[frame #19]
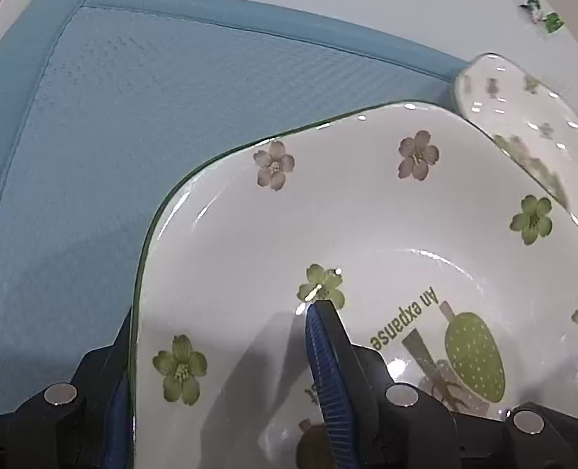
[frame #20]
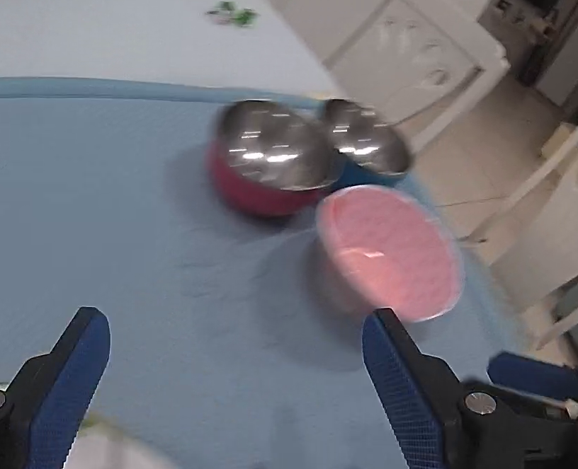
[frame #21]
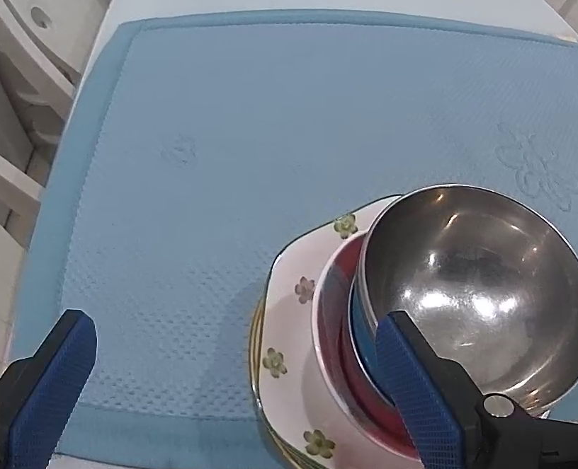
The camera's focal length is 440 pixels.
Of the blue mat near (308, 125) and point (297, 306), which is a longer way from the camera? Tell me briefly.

The blue mat near (308, 125), it's more distant.

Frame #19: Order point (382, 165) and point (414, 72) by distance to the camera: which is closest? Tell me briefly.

That would be point (382, 165).

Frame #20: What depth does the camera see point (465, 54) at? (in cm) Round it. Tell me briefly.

I'd estimate 75 cm.

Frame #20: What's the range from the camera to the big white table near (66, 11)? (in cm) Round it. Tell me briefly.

It's about 50 cm away.

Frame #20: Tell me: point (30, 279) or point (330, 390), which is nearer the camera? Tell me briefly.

Point (30, 279), it seems.

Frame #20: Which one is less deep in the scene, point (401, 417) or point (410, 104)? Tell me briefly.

Point (401, 417) is nearer.

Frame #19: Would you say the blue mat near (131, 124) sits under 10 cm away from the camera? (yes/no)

No.

